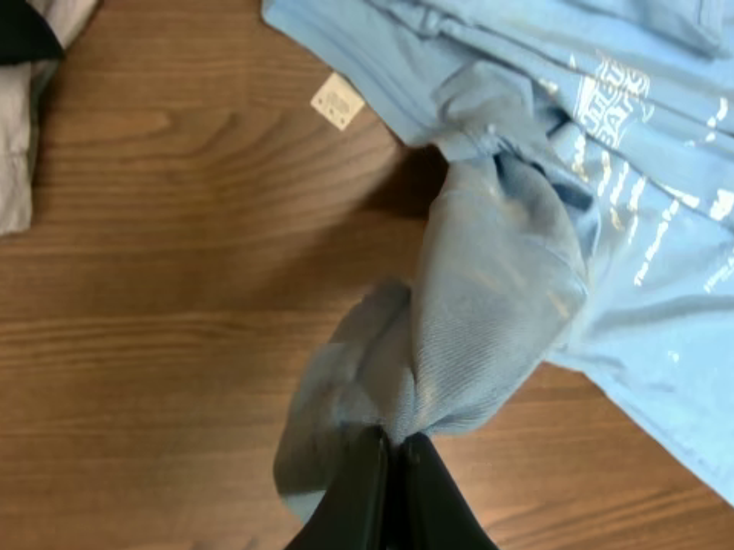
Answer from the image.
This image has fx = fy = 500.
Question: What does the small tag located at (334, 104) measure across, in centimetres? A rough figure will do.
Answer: 3 centimetres, roughly.

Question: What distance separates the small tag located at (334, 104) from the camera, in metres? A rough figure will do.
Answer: The depth is 0.31 metres.

